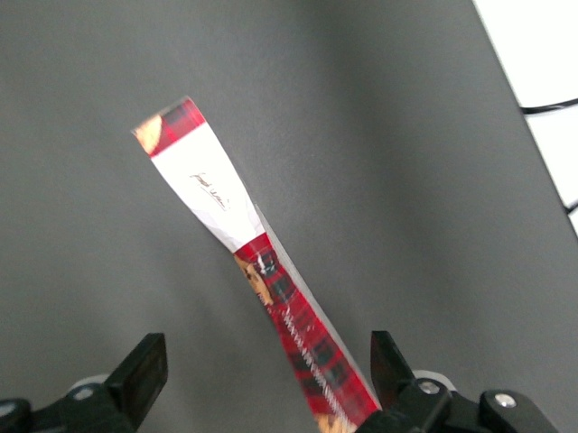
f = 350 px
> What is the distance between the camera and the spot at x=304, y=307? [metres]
0.280m, roughly.
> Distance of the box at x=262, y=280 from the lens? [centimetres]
Roughly 27.4cm.
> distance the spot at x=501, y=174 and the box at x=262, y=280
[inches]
Just about 8.9in.
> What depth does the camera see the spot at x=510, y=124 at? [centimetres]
About 30.1cm from the camera.
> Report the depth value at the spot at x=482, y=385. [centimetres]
It's about 30.8cm away.
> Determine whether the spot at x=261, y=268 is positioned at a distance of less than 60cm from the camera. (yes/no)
Yes.
